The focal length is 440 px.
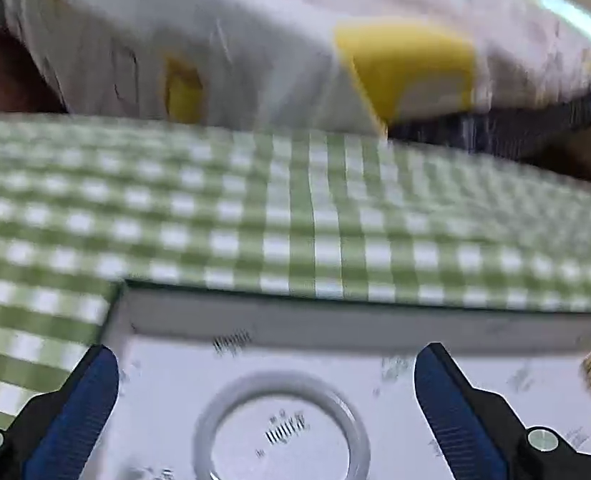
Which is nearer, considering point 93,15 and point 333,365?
point 333,365

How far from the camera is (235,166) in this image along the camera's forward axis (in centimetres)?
30.2

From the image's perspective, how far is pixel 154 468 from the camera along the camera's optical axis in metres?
0.15

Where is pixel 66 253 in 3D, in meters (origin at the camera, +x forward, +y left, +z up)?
(0.217, 0.124, -0.008)

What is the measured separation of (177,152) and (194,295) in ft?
0.51

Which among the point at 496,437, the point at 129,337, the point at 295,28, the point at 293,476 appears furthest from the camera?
the point at 295,28

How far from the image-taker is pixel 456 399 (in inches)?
3.51

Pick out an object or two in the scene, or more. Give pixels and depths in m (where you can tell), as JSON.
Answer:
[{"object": "shallow white box", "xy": [340, 322], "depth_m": 0.187}, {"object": "white bangle", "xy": [282, 454]}]

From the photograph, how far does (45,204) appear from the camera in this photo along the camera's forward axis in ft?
0.78

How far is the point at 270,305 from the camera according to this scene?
181mm

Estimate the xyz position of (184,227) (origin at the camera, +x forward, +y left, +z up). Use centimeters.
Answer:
(24.7, 6.3, 0.7)

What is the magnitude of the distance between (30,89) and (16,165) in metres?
1.47

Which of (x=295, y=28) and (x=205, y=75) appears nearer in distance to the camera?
(x=295, y=28)

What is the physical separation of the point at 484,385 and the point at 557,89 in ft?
2.55

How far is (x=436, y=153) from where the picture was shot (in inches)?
15.45

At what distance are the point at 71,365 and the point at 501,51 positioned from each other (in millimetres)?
605

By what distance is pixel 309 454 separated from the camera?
162mm

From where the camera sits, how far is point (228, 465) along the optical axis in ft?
0.50
